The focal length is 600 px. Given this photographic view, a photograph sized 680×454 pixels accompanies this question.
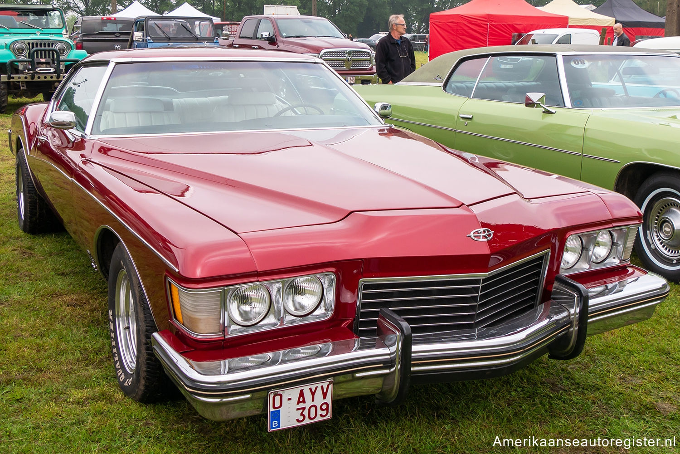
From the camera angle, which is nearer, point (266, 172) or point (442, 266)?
point (442, 266)

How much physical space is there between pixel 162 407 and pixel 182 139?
1348mm

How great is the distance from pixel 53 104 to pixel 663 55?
4.98 metres

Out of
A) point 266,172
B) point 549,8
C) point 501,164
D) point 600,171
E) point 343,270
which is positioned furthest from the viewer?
point 549,8

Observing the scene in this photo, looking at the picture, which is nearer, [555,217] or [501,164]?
[555,217]

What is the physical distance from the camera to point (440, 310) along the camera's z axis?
7.25 ft

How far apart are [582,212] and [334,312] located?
3.82ft

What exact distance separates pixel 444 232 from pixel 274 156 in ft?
3.31

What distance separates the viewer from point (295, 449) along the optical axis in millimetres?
2330

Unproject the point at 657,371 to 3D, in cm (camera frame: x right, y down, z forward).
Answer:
(159, 72, 301)

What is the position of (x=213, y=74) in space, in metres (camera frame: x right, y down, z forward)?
(-0.73, -0.88, 3.48)

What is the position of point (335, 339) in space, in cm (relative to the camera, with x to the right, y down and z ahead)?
(-1, 38, 203)

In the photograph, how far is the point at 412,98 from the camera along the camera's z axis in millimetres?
6016

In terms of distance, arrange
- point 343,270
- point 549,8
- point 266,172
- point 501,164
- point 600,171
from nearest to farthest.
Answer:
point 343,270 → point 266,172 → point 501,164 → point 600,171 → point 549,8

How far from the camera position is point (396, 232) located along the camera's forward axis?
211cm

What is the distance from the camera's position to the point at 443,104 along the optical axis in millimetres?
5645

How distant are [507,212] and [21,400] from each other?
2.23m

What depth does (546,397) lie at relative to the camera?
2.77m

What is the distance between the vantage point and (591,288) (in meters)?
2.53

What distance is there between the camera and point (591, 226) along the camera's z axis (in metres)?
2.52

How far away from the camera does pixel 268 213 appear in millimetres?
2182

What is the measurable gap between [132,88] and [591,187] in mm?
2454

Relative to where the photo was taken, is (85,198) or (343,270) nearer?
(343,270)
